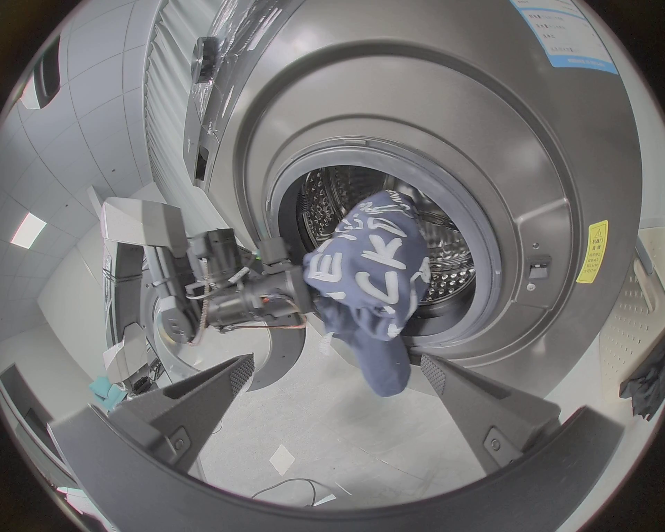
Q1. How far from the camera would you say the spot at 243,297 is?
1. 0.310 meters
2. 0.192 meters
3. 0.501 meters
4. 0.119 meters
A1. 2. 0.192 meters

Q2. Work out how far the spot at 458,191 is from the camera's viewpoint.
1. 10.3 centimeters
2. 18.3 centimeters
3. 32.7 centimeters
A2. 1. 10.3 centimeters

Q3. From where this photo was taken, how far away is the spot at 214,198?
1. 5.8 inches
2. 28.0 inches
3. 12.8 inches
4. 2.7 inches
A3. 3. 12.8 inches

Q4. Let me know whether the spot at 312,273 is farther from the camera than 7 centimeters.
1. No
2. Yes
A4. 2. Yes

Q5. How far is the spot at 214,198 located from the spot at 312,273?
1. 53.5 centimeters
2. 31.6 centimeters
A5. 2. 31.6 centimeters

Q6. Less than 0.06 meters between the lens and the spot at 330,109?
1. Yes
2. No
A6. 2. No

